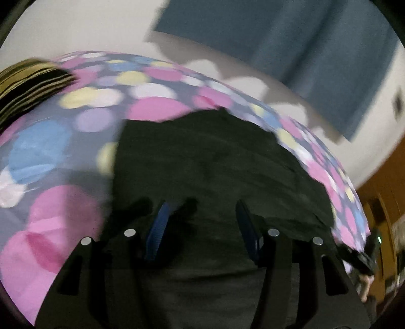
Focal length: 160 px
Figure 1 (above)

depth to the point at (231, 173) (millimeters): 246
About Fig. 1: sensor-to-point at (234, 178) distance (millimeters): 241
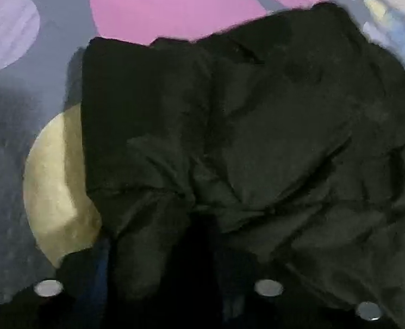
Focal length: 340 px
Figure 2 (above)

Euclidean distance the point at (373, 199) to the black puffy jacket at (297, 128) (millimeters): 81
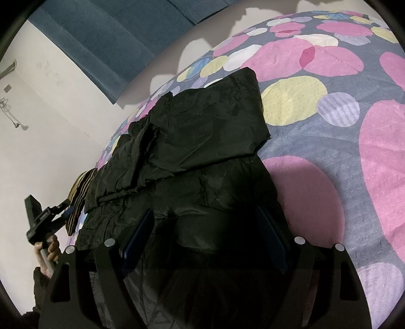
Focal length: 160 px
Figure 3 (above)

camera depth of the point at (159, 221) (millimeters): 143
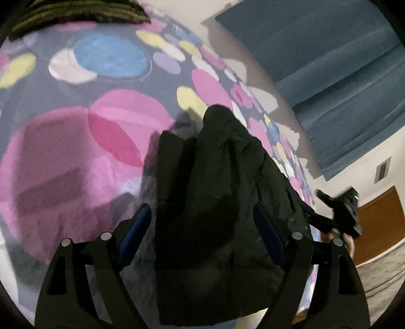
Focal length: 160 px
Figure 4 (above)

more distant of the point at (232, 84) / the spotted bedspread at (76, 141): point at (232, 84)
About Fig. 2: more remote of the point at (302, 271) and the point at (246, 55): point at (246, 55)
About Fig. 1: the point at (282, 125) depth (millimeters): 582
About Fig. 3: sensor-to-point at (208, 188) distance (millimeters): 131
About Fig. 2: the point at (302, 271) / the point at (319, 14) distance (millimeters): 199
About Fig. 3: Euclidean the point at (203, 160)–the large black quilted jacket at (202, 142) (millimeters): 26
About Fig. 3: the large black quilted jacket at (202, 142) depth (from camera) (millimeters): 159
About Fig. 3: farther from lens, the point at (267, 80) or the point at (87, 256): point at (267, 80)
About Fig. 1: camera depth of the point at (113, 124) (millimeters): 249
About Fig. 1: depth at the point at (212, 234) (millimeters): 166
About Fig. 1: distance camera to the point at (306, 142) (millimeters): 597
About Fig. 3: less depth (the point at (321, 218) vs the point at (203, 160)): point at (321, 218)
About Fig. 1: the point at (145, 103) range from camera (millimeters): 325
